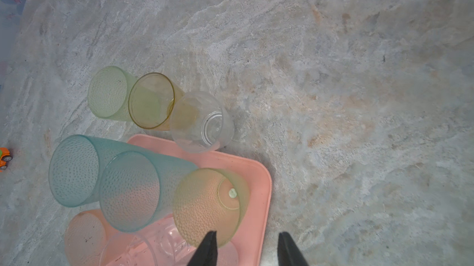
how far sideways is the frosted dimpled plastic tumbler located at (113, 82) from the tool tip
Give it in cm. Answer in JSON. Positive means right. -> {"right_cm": -19.1}
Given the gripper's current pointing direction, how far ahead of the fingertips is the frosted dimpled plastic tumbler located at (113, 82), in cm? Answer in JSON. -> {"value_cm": 21.8}
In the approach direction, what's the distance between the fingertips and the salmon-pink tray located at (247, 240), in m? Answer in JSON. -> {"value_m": 0.121}
